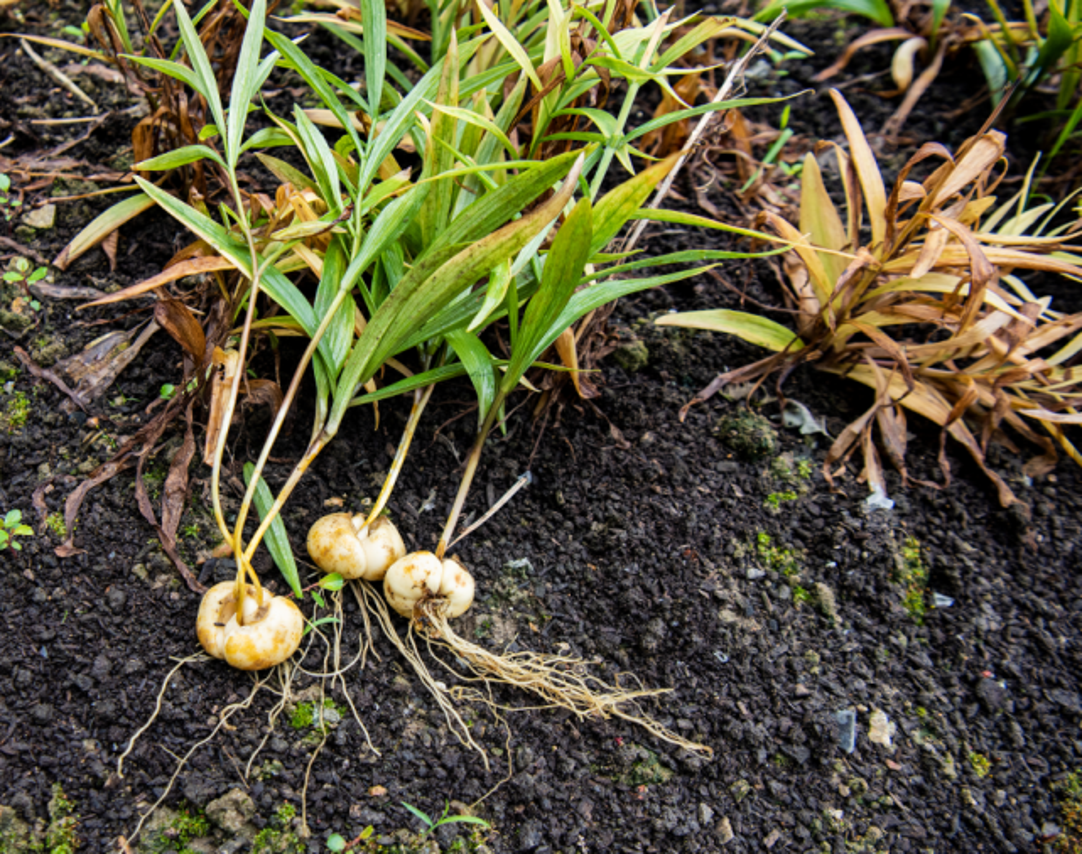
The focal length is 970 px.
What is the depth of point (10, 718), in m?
0.38
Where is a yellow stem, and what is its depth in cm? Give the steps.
Position in the image: (400, 454)
Edges: (367, 525), (431, 385)
Apparent size = sqrt((431 - 367)**2 + (525 - 385)**2) = 154 px
True size ~ 7.1 cm
Distance from the camera = focal length * true size / apparent size = 970 * 7.1 / 154 = 44.7 cm
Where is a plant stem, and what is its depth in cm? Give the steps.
Position in the image: (232, 405)
Edges: (235, 176), (238, 625)
Apparent size = sqrt((238 - 235)**2 + (625 - 176)**2) = 449 px
True size ~ 18.2 cm
Distance from the camera = focal length * true size / apparent size = 970 * 18.2 / 449 = 39.3 cm
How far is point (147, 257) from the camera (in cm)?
49.7
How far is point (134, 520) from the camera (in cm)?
42.5
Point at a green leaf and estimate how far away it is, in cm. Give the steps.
Position in the image: (456, 267)
Edges: (331, 412), (578, 159)
Apparent size = sqrt((578 - 331)**2 + (412 - 159)**2) = 354 px
True size ~ 14.3 cm
Distance from the camera = focal length * true size / apparent size = 970 * 14.3 / 354 = 39.2 cm
